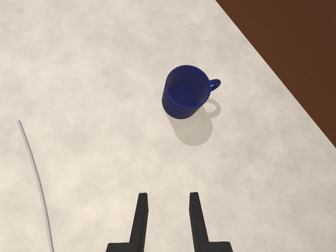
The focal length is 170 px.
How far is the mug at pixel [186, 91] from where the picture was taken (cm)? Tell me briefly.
The mug at pixel [186, 91] has a depth from the camera of 38.1 cm.

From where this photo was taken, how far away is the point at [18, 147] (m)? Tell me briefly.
The point at [18, 147] lies at roughly 0.322 m from the camera.

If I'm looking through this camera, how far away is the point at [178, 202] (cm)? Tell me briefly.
The point at [178, 202] is at a depth of 33.6 cm.

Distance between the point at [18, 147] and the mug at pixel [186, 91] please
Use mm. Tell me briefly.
The 3D distance between the point at [18, 147] and the mug at pixel [186, 91] comes to 353 mm.

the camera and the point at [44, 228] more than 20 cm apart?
Yes.

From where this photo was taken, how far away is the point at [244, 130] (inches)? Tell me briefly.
The range from the camera to the point at [244, 130] is 15.1 in.

